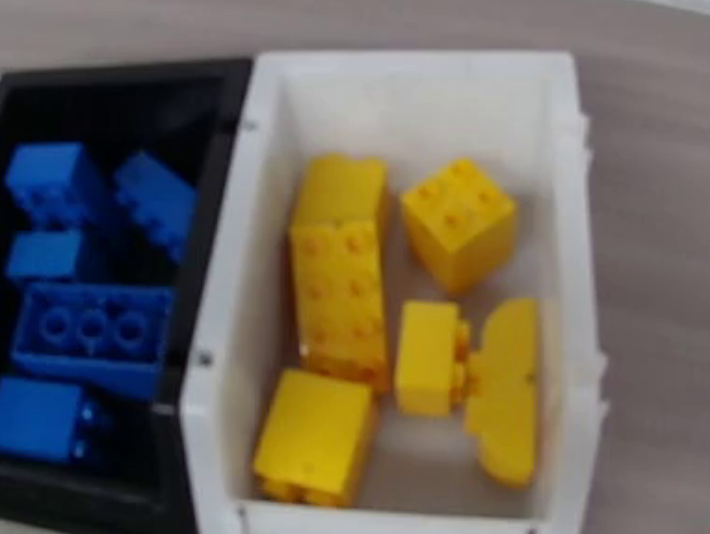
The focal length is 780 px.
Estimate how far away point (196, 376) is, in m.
0.229
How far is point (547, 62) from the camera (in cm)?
27.2
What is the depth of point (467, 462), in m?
0.275
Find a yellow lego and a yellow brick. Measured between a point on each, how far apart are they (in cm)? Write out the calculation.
Yellow lego: pixel (320, 417), depth ≈ 26.0 cm
Yellow brick: pixel (433, 339), depth ≈ 27.0 cm
Difference across the image ≈ 4.7 cm
Depth difference = 27.0 - 26.0 = 1.0 cm
Total distance = sqrt(difference across the image^2 + depth difference^2) = sqrt(4.7^2 + 1.0^2) = 4.8 cm
